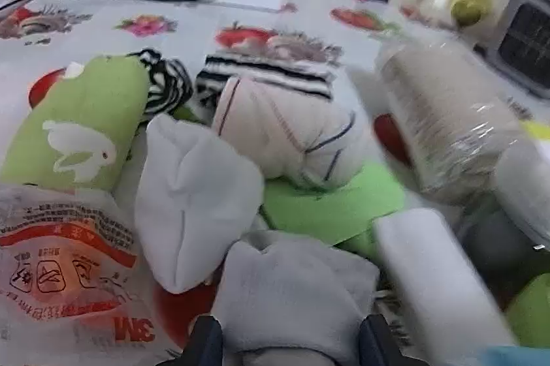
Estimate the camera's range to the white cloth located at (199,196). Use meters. It's 0.144 m away.
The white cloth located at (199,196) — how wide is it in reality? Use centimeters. 4.7 cm
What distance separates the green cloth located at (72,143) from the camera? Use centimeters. 16.3 cm.
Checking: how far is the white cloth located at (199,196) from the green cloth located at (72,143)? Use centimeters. My estimate is 7.4 cm.
